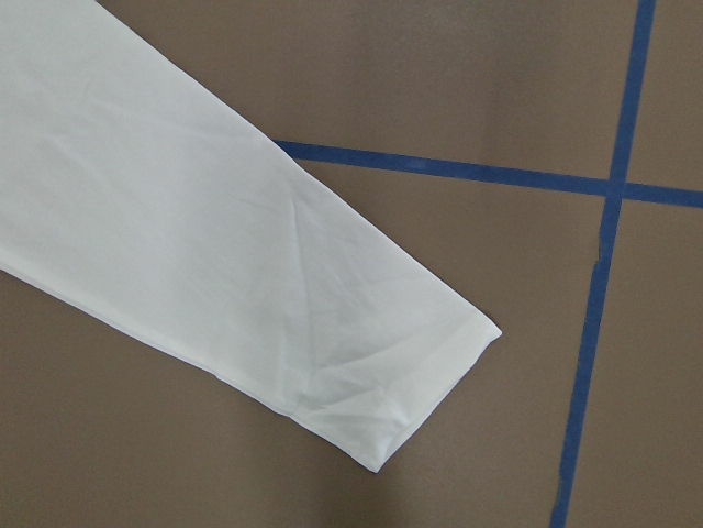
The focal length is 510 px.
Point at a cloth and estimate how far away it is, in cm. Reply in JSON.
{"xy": [152, 209], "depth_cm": 33.3}
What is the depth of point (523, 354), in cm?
32.0
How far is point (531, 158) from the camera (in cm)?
31.1
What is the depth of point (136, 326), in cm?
33.9
